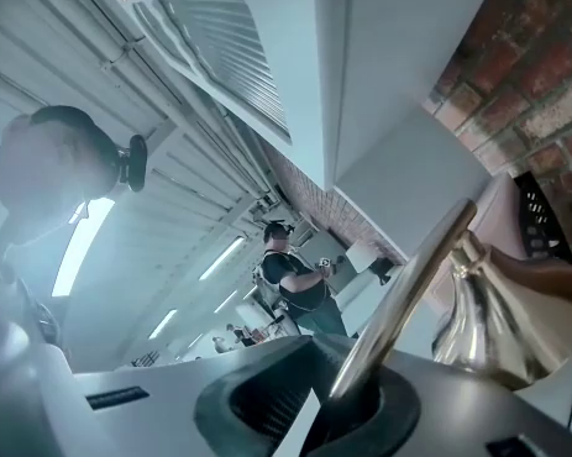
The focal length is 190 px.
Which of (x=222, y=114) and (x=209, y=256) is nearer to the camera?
(x=222, y=114)

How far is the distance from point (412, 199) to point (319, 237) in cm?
228.3

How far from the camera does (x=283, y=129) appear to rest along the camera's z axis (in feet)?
0.785

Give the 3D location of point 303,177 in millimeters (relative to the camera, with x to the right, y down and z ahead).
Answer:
(149, -463, 1650)

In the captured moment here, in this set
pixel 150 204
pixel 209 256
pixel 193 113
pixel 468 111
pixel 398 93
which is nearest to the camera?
pixel 398 93

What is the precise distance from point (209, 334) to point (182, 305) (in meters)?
0.827

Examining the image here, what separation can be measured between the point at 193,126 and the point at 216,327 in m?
3.582

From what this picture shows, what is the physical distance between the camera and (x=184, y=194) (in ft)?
7.540

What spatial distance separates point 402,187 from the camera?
24.5 centimetres

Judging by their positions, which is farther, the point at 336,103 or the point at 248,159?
the point at 248,159

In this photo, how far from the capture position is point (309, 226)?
3.451 m

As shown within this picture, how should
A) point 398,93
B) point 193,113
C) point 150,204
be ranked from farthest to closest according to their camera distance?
point 150,204
point 193,113
point 398,93

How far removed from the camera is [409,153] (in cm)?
25.0

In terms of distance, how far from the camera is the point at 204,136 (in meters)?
1.455

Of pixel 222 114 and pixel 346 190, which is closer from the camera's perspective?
pixel 346 190

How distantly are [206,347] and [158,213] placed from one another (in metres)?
2.960

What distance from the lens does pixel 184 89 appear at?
3.388 feet

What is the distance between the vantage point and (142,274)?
8.617 ft

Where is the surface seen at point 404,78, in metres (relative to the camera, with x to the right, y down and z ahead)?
(0.114, -0.158, 0.139)

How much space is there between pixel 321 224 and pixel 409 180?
249.6 centimetres

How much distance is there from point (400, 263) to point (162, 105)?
1.929 m

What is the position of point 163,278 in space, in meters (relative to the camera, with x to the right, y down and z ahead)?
(-2.311, 0.893, 3.182)

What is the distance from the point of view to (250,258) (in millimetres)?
3646
